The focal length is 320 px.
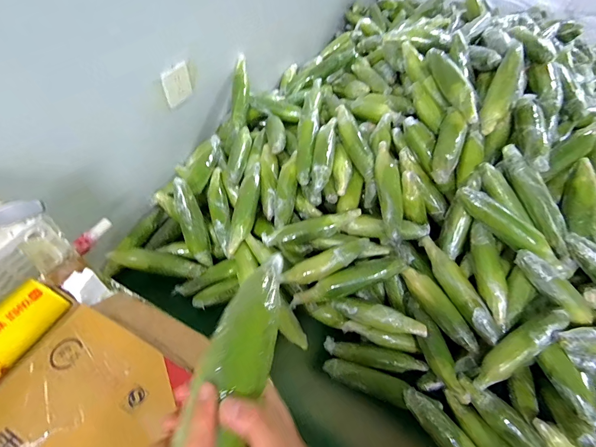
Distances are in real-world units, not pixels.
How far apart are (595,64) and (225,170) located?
1.83 m

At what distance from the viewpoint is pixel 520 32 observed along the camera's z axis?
94.4cm

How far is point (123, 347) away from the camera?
481mm

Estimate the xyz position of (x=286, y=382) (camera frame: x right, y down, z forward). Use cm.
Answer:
(-2.6, 37.3, 75.4)

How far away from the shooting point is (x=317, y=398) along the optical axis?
0.75m

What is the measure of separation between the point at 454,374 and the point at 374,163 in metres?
0.50

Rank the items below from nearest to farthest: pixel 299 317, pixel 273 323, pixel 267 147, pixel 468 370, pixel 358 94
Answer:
1. pixel 273 323
2. pixel 468 370
3. pixel 299 317
4. pixel 267 147
5. pixel 358 94

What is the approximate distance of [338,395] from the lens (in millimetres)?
753

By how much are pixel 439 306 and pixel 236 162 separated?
64.3 cm

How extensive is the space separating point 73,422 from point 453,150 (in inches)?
32.69

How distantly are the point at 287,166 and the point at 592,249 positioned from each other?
0.70 meters

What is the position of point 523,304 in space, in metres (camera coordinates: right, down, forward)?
(0.476, 0.172, 0.680)

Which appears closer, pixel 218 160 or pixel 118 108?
pixel 218 160

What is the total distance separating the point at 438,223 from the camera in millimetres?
823

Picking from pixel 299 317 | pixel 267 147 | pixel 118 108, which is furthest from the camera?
pixel 118 108

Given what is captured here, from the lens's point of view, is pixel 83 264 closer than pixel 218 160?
Yes

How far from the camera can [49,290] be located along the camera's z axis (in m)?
0.53

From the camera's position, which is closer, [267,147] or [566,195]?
[566,195]

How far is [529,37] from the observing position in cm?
93.5

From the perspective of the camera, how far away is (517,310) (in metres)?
0.68

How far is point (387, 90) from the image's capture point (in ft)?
3.20

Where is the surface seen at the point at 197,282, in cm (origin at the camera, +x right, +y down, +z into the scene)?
(-25.6, 15.0, 82.0)

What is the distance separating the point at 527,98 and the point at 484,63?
5.83 inches
